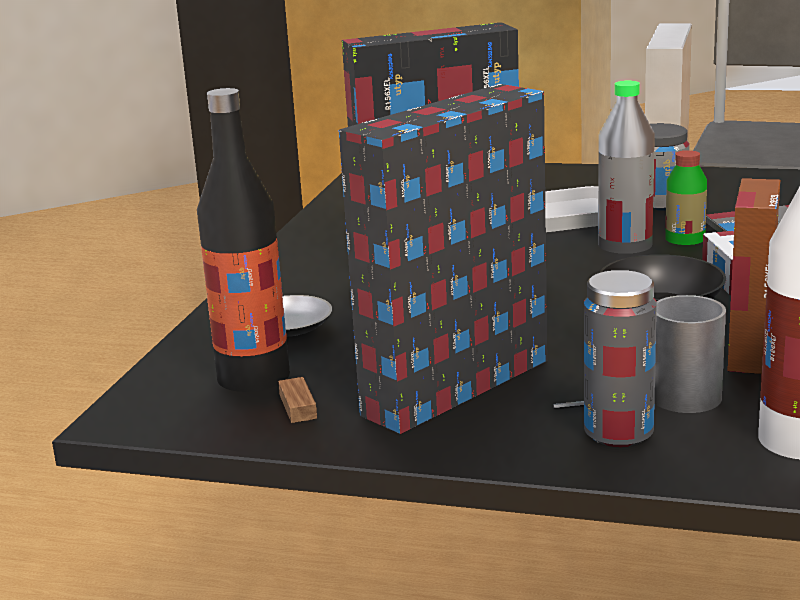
How far away from the viewer does the bottle at (240,259) sit?
1.25 m
What's the 3D distance the surface at (251,260) to the block at (297,400)?
0.14 m
The surface at (639,391) — depth?
1.13 m
